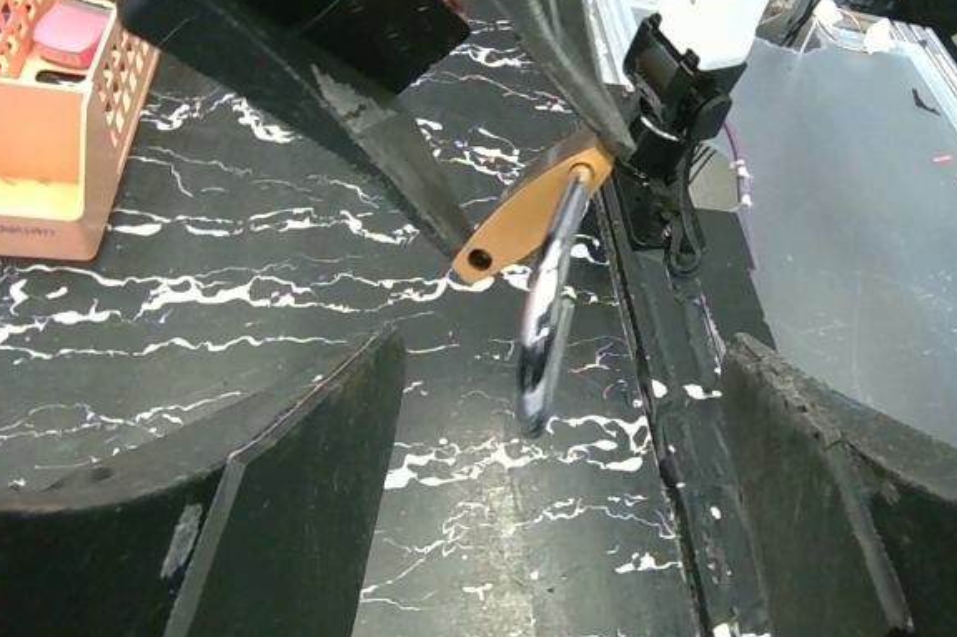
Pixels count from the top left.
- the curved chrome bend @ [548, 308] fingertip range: 1.7 centimetres
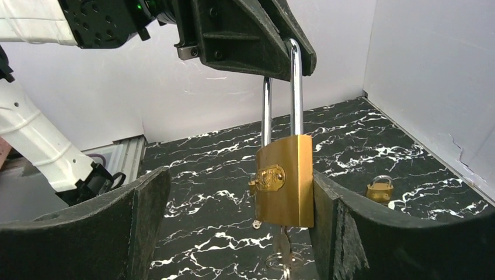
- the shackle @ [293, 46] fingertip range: 8.4 centimetres
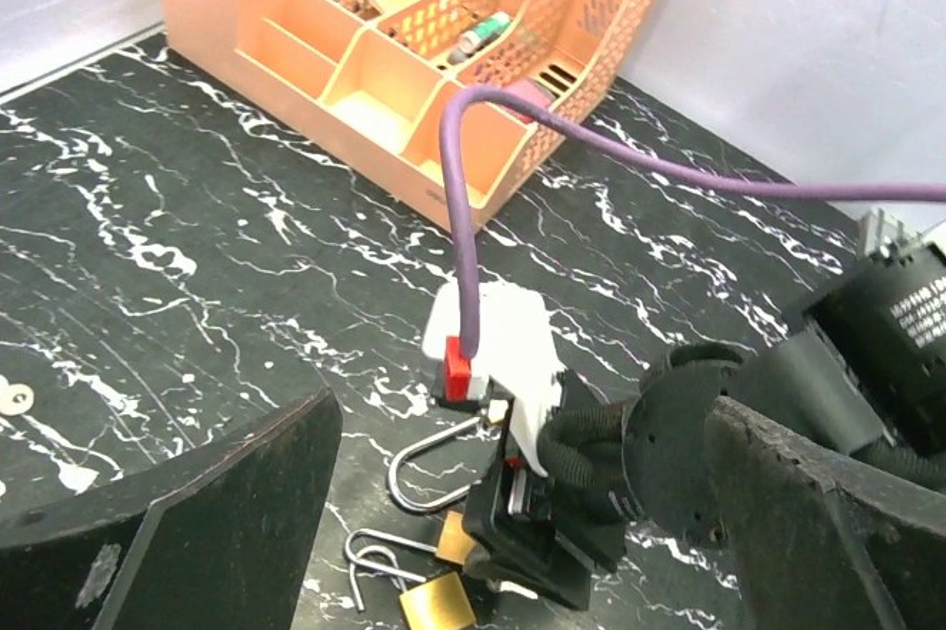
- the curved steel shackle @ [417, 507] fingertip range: 26.7 centimetres
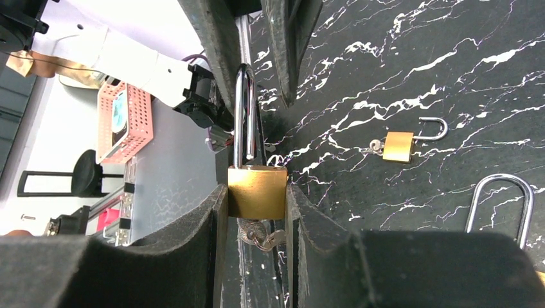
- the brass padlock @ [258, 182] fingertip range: 1.2 centimetres
